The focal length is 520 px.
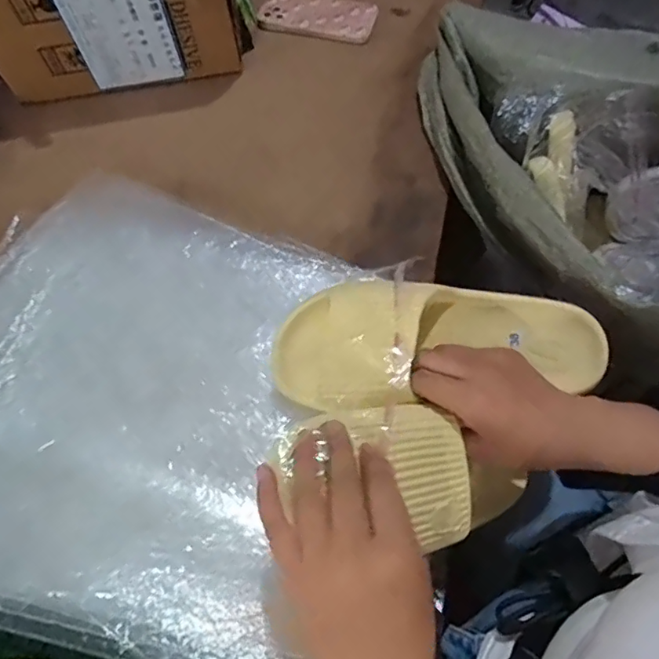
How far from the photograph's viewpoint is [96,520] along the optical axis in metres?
0.40

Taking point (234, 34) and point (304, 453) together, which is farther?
point (234, 34)

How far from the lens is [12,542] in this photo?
1.237 feet

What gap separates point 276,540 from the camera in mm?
283

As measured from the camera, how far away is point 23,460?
0.42 metres

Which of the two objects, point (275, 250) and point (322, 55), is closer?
point (275, 250)

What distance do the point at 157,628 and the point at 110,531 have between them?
0.258 ft

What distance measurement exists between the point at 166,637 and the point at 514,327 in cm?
32.6

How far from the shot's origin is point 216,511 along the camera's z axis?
410 millimetres

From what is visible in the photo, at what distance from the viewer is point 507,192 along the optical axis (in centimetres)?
48.7

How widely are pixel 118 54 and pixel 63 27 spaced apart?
58 mm

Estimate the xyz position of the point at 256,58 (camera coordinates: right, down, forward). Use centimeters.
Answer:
(-9.6, -36.3, 71.0)

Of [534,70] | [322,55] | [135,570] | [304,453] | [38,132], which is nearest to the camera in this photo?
[304,453]

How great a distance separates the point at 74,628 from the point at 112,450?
0.13 m

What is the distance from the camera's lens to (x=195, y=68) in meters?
0.66

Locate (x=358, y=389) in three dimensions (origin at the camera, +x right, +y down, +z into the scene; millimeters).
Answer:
(21, 43, 372)

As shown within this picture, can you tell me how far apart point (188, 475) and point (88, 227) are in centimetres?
26.8

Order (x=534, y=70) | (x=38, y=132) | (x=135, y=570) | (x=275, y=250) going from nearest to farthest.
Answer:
1. (x=135, y=570)
2. (x=275, y=250)
3. (x=534, y=70)
4. (x=38, y=132)

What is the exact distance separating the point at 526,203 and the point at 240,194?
32.4cm

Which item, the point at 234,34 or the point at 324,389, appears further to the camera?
the point at 234,34

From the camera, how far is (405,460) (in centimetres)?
33.0

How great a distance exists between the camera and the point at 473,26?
0.60 metres

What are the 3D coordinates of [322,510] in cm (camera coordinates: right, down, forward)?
(-0.3, 9.7, 27.9)
